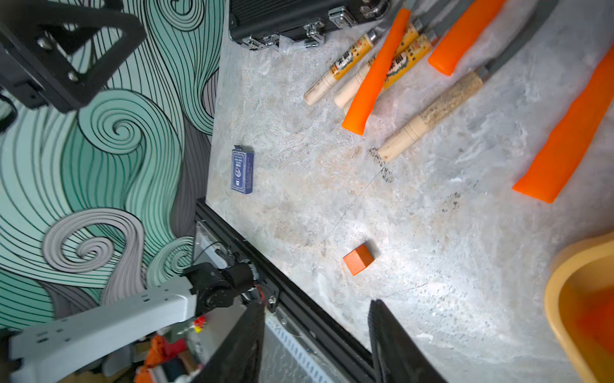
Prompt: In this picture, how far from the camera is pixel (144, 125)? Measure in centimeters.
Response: 52.4 centimeters from the camera.

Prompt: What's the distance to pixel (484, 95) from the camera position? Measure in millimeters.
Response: 237 millimeters or so.

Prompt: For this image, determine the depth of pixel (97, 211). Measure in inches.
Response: 20.4 inches, roughly.

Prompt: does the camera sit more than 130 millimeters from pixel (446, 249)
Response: yes

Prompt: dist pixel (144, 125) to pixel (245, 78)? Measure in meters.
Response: Close to 0.274 meters.

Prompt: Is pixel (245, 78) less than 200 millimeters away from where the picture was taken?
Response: no

